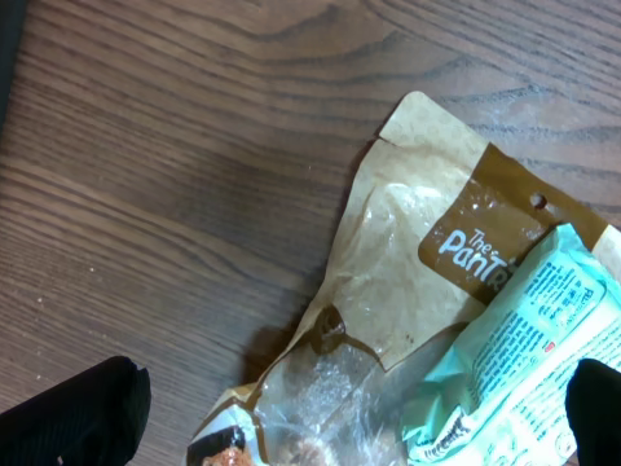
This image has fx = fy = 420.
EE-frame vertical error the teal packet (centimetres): 7.1 down
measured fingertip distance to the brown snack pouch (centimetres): 10.9
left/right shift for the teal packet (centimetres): 5.9 to the right
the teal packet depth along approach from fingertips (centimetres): 5.0
